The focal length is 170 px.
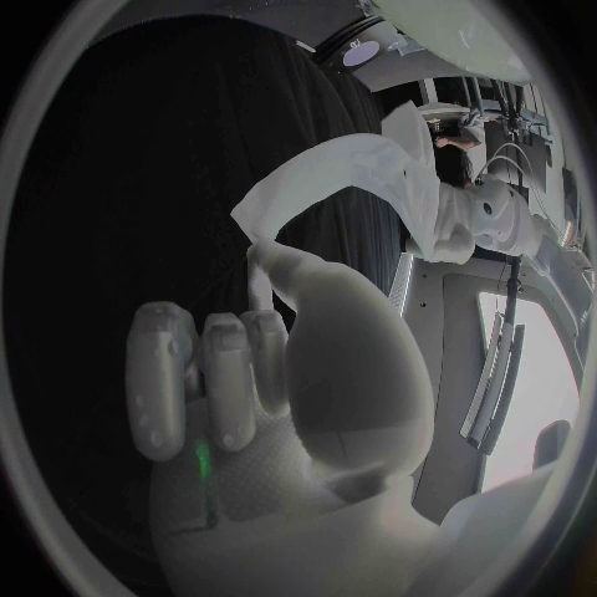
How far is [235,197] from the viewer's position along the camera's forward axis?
433mm

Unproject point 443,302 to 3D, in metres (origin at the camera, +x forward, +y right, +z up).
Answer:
(1.683, 1.975, -0.046)

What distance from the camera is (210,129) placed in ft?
1.084

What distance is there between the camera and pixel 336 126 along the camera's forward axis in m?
0.782

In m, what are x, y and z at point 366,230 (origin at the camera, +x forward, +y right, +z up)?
(1.200, 0.569, 0.426)

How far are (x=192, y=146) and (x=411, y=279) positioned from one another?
9.358 feet

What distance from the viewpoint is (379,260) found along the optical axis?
1.579 m

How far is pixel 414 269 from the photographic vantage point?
2.344m

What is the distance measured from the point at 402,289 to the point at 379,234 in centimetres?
107.7

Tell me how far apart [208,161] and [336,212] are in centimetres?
67.7

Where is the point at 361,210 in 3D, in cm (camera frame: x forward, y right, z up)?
(109.4, 49.1, 51.1)

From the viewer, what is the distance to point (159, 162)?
0.264m

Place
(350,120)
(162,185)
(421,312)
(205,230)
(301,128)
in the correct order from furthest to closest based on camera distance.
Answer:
(421,312)
(350,120)
(301,128)
(205,230)
(162,185)

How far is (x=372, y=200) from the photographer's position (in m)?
1.256

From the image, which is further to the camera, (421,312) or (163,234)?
(421,312)

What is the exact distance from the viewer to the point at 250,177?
0.455 metres

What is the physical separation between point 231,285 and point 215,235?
0.126m

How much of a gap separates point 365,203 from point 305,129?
736 millimetres

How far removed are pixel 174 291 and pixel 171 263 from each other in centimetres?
5.8

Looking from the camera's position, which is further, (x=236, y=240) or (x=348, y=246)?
(x=348, y=246)

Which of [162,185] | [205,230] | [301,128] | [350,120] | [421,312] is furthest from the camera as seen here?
[421,312]

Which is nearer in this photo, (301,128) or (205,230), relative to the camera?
(205,230)

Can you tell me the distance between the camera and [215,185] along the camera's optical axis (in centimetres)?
38.3
